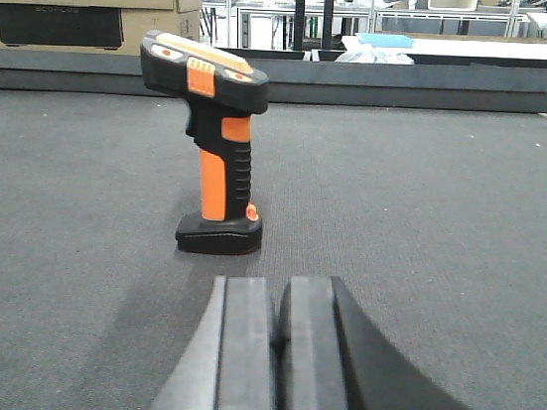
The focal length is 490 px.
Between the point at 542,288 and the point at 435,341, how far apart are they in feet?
0.398

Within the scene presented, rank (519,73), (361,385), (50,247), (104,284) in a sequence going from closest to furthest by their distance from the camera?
(361,385), (104,284), (50,247), (519,73)

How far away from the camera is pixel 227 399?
0.081 m

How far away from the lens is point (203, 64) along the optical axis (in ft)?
1.190

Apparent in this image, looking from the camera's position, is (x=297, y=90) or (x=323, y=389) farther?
(x=297, y=90)

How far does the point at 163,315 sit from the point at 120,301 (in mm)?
38

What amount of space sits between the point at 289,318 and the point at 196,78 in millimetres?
293

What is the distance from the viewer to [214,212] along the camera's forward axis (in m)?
0.428

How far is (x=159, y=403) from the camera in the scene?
3.14 inches

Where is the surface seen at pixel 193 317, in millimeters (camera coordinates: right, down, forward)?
(-57, 80, 355)

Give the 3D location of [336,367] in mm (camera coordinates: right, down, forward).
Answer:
(12, 30, 93)

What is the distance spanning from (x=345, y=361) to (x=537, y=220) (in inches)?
18.94

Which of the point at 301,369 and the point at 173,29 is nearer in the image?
the point at 301,369

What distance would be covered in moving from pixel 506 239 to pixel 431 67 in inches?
20.20

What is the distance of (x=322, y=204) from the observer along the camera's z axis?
52.7cm

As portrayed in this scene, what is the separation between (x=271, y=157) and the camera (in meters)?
0.655

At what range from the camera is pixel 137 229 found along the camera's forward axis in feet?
1.534

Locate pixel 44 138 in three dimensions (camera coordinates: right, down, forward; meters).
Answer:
(-0.328, -0.096, 0.705)

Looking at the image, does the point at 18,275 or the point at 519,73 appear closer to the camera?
the point at 18,275

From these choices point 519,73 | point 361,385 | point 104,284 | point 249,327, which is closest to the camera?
point 361,385

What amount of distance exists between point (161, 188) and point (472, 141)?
1.528 feet

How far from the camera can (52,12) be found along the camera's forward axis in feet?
3.028

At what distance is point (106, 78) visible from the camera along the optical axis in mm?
944
